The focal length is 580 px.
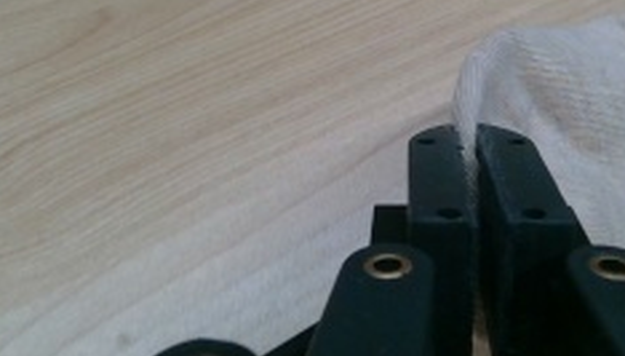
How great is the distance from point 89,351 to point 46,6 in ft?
0.416

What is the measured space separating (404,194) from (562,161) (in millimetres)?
45

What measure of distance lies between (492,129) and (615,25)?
0.313 feet

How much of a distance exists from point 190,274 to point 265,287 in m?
0.020

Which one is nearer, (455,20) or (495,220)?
(495,220)

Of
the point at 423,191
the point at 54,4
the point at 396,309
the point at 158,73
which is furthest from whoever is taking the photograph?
the point at 54,4

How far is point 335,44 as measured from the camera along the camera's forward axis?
0.645ft

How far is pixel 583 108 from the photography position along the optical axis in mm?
151

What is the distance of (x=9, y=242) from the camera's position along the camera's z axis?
0.547ft

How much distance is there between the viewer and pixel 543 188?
0.083 metres

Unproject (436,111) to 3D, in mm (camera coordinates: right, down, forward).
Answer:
(39, -21, 178)

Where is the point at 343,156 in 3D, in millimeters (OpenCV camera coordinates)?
(10, -6, 172)

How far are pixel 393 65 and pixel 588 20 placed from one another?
7.5 centimetres

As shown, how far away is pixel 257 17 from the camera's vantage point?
20.6 cm

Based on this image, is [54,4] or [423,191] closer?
[423,191]

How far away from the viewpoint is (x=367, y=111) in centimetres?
18.0

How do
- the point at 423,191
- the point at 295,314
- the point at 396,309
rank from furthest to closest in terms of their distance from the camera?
1. the point at 295,314
2. the point at 423,191
3. the point at 396,309

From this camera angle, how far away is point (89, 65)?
19.9 centimetres

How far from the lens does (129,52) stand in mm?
201

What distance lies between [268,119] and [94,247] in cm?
5.9

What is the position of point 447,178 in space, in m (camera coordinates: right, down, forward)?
(0.022, 0.000, 0.090)

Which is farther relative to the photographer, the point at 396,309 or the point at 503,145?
the point at 503,145

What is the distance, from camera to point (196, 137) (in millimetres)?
180
